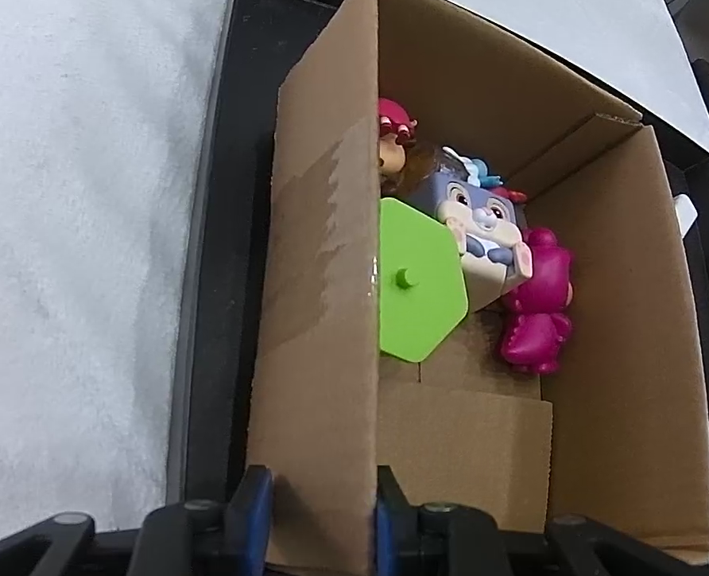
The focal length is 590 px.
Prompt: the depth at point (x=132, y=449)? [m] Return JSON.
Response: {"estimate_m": 0.195}

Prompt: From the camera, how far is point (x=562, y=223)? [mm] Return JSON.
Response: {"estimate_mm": 290}

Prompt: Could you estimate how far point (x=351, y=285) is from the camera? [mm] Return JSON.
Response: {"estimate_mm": 153}

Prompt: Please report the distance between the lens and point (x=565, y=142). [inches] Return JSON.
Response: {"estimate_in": 10.4}

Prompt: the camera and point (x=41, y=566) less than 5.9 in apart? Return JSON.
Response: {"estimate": true}

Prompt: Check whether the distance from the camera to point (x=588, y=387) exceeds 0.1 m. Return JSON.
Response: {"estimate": true}

